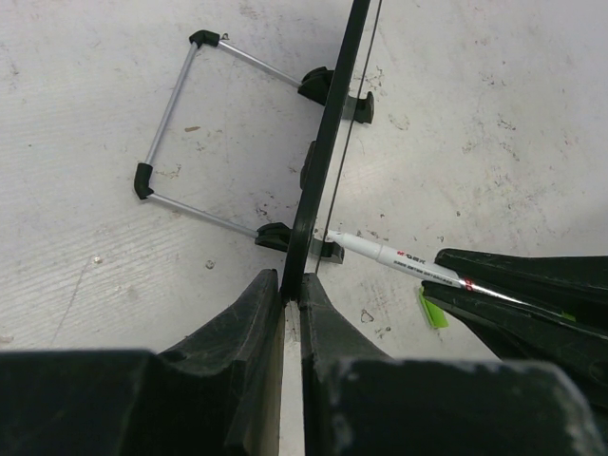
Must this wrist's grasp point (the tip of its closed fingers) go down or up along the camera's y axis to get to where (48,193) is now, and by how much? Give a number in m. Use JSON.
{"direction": "up", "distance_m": 0.042}

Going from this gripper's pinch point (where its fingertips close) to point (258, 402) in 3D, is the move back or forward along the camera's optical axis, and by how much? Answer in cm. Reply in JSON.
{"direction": "back", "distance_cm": 7.1}

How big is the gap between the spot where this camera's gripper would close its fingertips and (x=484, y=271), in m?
0.105

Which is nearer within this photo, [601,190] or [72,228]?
[72,228]

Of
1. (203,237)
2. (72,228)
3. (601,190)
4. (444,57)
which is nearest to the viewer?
(72,228)

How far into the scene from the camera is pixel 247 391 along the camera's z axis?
0.215 ft

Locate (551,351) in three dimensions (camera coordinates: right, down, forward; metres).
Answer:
(0.105, 0.053, 0.172)

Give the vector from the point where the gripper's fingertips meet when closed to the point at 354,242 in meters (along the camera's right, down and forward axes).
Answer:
(0.031, -0.011, 0.066)

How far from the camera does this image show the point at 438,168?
42.3 cm

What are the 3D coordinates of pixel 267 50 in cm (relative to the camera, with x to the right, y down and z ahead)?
(-3.3, -15.8, 36.9)

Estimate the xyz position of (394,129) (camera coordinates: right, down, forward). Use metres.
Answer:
(0.090, -0.098, 0.410)

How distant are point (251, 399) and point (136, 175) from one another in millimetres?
263

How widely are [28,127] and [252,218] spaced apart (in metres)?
0.167

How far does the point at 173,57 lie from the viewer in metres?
0.331

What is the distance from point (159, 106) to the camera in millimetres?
318

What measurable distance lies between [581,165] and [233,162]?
1.495 feet

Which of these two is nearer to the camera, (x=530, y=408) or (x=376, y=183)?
(x=530, y=408)

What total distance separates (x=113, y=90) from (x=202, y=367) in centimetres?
29.9

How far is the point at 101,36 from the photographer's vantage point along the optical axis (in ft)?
1.020

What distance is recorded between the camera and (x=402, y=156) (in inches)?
16.02

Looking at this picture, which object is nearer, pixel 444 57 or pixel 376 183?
pixel 376 183

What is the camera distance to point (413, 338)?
0.372 m

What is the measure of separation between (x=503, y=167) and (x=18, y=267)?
465mm

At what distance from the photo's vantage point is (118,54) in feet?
1.029

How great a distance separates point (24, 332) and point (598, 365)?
308mm

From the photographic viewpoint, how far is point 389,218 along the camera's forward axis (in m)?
0.387

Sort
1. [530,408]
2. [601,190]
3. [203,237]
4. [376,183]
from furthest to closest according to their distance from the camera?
[601,190] > [376,183] > [203,237] > [530,408]
